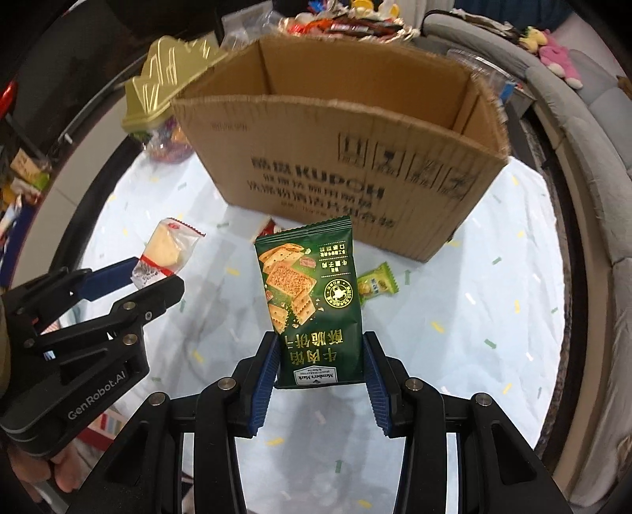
Which is farther from the spot the photo was taken from, the spot at [128, 320] or the spot at [499, 220]? Reply in plain English.
=> The spot at [499, 220].
Which is farther from the spot the photo was taken from, the spot at [347, 229] or the spot at [145, 207]? Reply in plain English.
=> The spot at [145, 207].
Give the depth of the spot at [305, 256] relative to the camera. (in inches) Round it. Reply in plain English.
=> I'd estimate 5 in.
Could you estimate how far the spot at [347, 114] is from the camera, in inches? Round it. Reply in plain English.
=> 4 in, roughly.
distance camera the spot at [333, 135]
(in inches) Round it. Reply in plain English.
=> Approximately 5 in.
